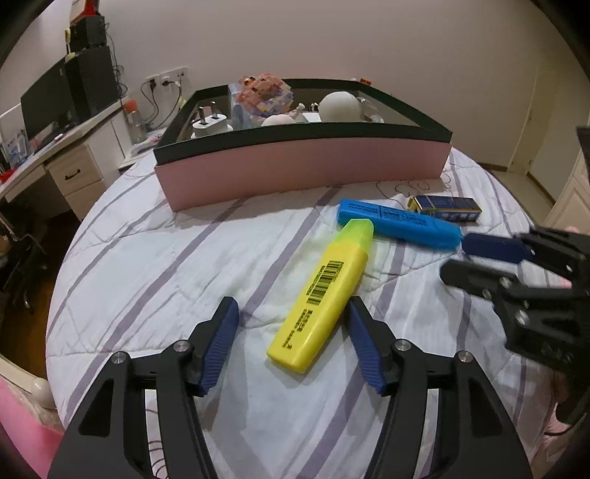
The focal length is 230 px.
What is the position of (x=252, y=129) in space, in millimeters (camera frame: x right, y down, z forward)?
(-26, -79, 143)

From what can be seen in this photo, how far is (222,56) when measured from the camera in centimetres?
85.6

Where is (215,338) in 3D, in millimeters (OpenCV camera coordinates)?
(-30, 39, 82)

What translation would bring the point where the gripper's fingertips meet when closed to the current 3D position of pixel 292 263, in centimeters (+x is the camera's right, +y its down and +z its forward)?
(0.2, -2.2, 0.7)

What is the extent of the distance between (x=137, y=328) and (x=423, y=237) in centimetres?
19.6

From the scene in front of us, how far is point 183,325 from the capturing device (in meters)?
0.109

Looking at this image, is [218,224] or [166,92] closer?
[218,224]

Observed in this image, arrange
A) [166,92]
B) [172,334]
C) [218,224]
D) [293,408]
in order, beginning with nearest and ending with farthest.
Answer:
[293,408] < [172,334] < [218,224] < [166,92]

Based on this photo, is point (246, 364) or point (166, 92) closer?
point (246, 364)

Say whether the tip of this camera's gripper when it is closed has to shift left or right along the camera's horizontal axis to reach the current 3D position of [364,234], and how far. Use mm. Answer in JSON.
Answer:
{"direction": "right", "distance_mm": 45}

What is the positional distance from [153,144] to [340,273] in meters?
1.157

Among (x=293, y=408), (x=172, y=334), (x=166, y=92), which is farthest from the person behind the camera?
(x=166, y=92)

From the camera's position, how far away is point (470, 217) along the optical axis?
15.9 centimetres

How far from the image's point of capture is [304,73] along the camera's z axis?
40.30 inches

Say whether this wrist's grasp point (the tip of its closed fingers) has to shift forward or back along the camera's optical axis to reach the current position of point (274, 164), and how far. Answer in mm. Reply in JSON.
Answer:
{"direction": "forward", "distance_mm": 35}

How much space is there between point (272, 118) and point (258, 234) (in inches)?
4.99

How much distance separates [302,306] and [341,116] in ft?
0.544

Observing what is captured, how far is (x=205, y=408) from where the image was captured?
80 millimetres

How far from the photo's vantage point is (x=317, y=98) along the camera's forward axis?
0.323 m

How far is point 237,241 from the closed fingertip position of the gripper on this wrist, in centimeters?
5.2

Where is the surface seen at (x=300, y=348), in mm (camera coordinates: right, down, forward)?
(5, 46, 91)

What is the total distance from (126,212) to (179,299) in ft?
0.394

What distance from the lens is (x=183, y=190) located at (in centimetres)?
16.2

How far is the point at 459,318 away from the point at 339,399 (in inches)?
3.57

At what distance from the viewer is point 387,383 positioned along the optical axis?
0.060 meters

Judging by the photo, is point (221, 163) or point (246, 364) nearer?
point (246, 364)

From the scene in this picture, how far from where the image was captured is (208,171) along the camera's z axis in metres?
0.157
